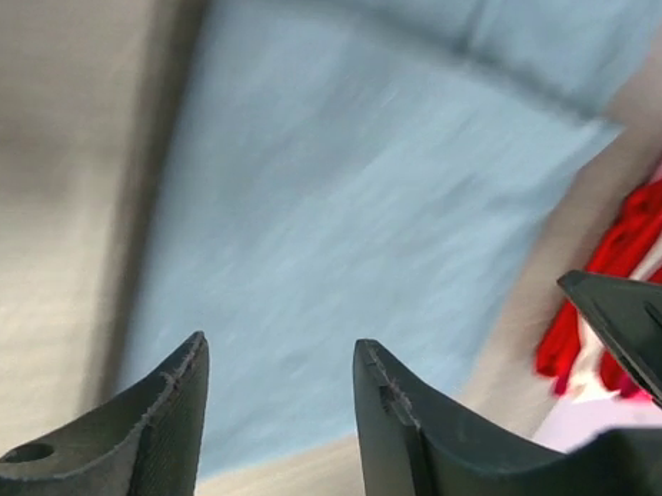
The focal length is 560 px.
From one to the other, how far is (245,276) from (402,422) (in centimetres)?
14.1

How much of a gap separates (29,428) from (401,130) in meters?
0.176

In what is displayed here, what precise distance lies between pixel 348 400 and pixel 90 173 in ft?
0.632

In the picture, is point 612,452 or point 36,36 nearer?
point 612,452

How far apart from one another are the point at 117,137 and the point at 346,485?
0.337 m

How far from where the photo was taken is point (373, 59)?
0.199m

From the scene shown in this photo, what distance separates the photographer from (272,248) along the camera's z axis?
0.220 m

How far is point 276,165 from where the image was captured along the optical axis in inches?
7.88

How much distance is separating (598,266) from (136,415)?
47.7 centimetres

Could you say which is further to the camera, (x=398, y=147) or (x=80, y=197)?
(x=398, y=147)

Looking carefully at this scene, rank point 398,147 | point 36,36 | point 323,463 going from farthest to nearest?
1. point 323,463
2. point 398,147
3. point 36,36

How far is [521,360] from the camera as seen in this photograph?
526 millimetres

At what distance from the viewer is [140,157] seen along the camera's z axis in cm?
16.4

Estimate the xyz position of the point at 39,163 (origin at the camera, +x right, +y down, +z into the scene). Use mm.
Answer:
(-77, -22, 145)

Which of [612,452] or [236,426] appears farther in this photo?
[236,426]

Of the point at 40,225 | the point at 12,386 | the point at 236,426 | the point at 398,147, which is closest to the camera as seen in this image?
the point at 40,225

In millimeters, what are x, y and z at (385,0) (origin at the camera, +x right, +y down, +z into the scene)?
(18, -84, 194)

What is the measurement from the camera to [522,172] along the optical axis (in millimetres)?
289

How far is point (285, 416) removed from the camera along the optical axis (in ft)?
0.895

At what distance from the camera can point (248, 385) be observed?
0.248m

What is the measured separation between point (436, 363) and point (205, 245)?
8.16 inches

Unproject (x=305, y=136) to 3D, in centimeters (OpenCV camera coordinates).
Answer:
(-0.9, -4.0, 20.2)

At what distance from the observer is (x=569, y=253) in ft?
1.485
